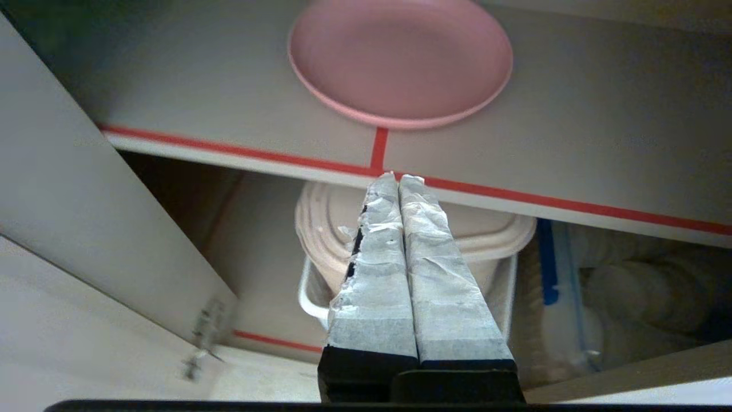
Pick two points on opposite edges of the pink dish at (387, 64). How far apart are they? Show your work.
True size: about 19.2 cm
Edge pixels: (291, 64), (512, 64)
Apparent size = 512 - 291 = 221 px
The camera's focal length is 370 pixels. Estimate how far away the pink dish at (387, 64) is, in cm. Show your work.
Distance = focal length * true size / apparent size = 370 * 19.2 / 221 = 32.1 cm
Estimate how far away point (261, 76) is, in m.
0.33
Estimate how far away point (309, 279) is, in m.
0.47
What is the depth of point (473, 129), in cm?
31.6
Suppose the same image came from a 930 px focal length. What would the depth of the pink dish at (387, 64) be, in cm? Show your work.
Distance = focal length * true size / apparent size = 930 * 19.2 / 221 = 80.8 cm
